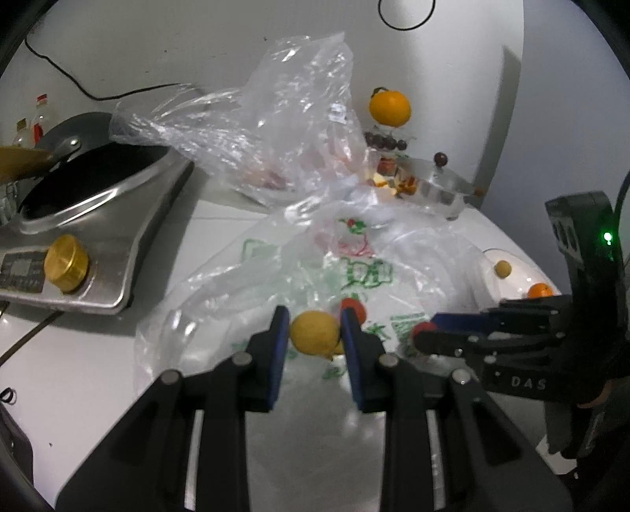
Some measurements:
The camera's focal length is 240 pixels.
1. Please compute the straight-line distance between the yellow fruit at (315, 332) and pixel (236, 80). Use cm.
Approximately 55.0 centimetres.
2. What depth would a depth sensor at the camera report for the printed plastic bag at (354, 276)? Use cm.
Approximately 25.6 centimetres.
3. What's the depth to pixel (236, 80)? Use cm.
Approximately 41.5 centimetres.
4. Is the yellow fruit at (315, 332) nearer the camera than pixel (319, 428), or is it the reverse?
The yellow fruit at (315, 332).
5. what depth is pixel (447, 261) at
Use cm.
Approximately 23.8 centimetres.
6. Camera distance of pixel (285, 115)? Use cm.
Approximately 24.5 centimetres.
